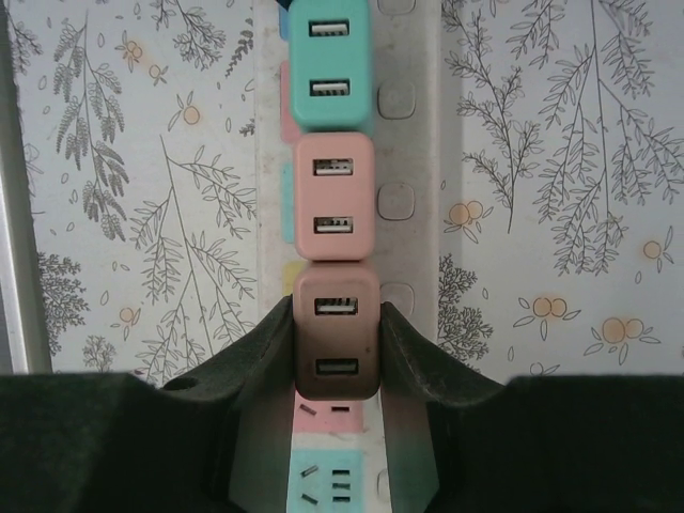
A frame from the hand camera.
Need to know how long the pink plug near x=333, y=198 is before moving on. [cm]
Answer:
4 cm
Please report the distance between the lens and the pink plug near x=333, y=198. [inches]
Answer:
5 in
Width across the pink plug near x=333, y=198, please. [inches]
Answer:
1 in
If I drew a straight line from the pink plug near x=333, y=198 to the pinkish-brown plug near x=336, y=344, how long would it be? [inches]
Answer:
2 in
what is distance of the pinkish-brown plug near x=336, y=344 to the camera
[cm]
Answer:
13 cm
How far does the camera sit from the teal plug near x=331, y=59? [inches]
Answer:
5 in
